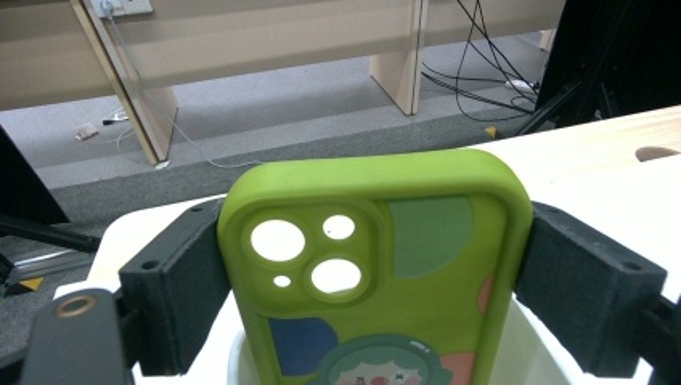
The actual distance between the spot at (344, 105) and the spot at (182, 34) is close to 0.9 meters.
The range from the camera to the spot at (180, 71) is 1.4 meters.
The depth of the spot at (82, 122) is 1.9 meters.
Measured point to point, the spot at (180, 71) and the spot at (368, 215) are 1.6 meters apart.
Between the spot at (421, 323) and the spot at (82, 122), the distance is 2.3 meters.
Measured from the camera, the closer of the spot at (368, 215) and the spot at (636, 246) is the spot at (368, 215).
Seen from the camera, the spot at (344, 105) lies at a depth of 1.9 meters.
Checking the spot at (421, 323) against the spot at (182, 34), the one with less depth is the spot at (421, 323).
